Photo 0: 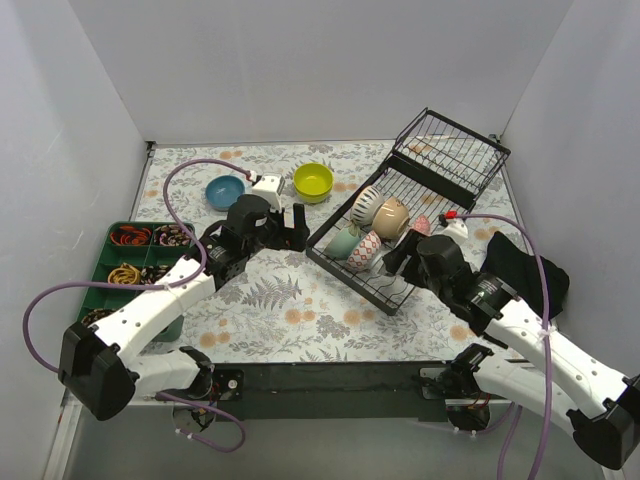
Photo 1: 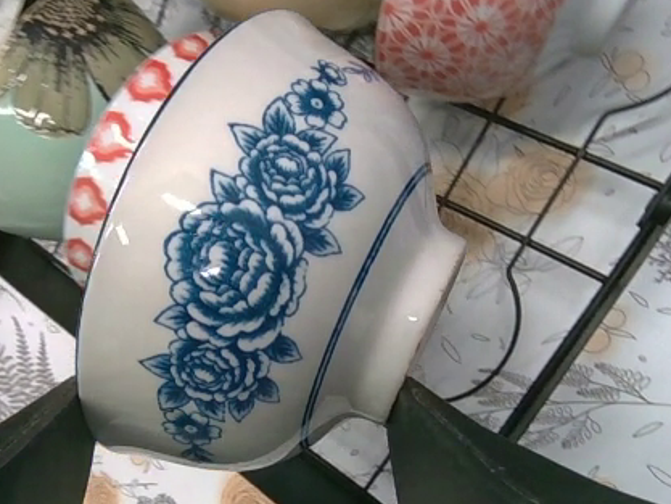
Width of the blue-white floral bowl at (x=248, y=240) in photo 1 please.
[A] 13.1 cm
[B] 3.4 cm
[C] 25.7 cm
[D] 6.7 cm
D
